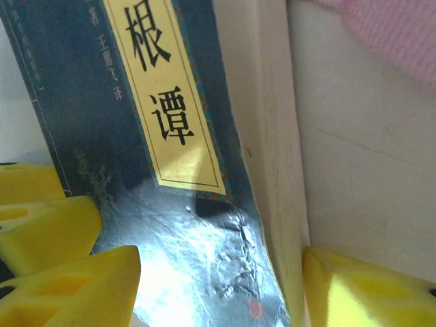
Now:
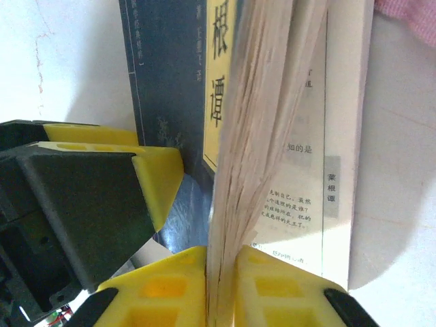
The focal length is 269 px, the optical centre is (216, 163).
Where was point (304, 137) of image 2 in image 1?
hidden
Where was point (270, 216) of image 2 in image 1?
hidden
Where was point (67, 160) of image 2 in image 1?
out of view
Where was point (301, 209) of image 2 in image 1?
hidden
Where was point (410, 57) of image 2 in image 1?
[353, 59]
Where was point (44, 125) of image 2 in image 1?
out of view
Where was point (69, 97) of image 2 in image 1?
out of view
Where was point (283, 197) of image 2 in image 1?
hidden
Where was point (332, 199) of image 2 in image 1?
hidden
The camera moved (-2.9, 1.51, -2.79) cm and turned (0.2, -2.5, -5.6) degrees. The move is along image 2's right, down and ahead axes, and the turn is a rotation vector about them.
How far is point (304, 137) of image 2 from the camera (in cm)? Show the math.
Match in image 1: hidden, so can't triangulate
Depth ≈ 12.6 cm
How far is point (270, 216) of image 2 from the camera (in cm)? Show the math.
Match in image 1: hidden, so can't triangulate
Depth ≈ 14.7 cm
